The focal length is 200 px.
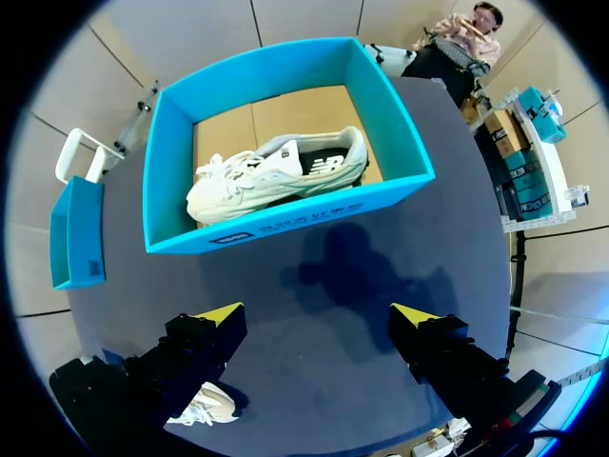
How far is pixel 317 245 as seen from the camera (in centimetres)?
33.1

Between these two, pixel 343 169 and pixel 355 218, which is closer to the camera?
pixel 343 169

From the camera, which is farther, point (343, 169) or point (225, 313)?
point (343, 169)

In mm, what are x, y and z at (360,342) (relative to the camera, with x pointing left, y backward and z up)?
(-76, -317, -194)

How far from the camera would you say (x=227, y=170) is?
9.74 inches

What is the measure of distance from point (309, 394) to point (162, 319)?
13.86 inches

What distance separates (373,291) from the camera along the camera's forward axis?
326mm

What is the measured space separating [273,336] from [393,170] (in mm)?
346

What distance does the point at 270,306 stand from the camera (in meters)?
0.321

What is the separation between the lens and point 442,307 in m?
0.323

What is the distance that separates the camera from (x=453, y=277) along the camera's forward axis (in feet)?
1.079

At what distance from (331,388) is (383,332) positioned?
0.155m

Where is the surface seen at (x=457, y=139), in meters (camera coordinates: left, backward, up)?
(-0.337, -0.359, 0.229)

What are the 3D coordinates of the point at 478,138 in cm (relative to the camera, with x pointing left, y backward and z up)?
(-120.0, -101.1, 71.6)

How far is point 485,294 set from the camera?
0.325m

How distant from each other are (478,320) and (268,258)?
1.570 feet

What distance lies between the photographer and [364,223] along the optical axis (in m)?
0.335

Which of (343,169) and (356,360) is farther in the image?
(356,360)

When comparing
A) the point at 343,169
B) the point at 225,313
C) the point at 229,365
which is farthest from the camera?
the point at 229,365

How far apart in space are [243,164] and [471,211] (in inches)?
17.66

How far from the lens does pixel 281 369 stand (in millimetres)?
310

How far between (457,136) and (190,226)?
2.007 ft

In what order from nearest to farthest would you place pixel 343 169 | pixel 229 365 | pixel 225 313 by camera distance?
pixel 225 313 < pixel 343 169 < pixel 229 365
